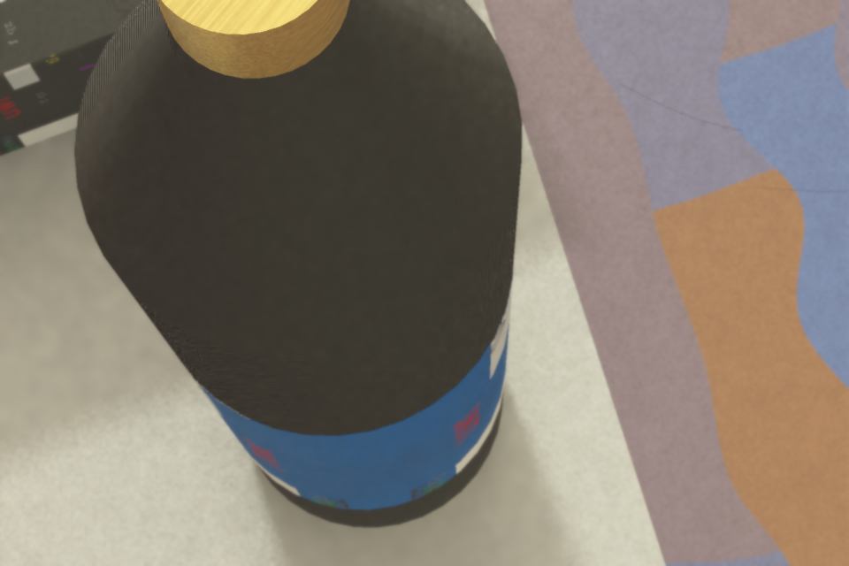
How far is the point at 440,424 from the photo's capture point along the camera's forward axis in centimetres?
40.5

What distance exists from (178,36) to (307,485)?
0.23 meters

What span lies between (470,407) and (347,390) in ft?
0.29

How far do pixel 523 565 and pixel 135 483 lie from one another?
5.14 inches

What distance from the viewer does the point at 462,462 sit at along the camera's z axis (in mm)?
482

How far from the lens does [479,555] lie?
0.52m

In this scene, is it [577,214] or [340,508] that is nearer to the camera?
[340,508]

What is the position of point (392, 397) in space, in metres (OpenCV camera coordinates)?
(-0.007, 0.025, 0.352)

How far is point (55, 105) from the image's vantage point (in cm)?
54.7

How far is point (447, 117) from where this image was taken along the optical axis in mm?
288

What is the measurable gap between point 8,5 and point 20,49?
1.7 cm

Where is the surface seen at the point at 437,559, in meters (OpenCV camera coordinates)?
(0.004, 0.090, 0.522)

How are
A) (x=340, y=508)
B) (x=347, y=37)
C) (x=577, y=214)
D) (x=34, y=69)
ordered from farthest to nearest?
(x=577, y=214), (x=34, y=69), (x=340, y=508), (x=347, y=37)

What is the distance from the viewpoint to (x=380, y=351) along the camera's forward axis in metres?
0.31

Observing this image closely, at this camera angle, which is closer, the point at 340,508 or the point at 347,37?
the point at 347,37

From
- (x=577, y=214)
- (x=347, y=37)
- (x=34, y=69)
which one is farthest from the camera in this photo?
(x=577, y=214)

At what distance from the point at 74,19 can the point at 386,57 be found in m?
0.28

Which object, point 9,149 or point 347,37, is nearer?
point 347,37

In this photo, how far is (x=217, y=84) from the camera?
0.26m

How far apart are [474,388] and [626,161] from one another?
180mm

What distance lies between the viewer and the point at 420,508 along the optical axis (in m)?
0.51

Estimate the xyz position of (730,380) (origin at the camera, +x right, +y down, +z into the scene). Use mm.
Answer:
(102, 33, 536)

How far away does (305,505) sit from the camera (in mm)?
508
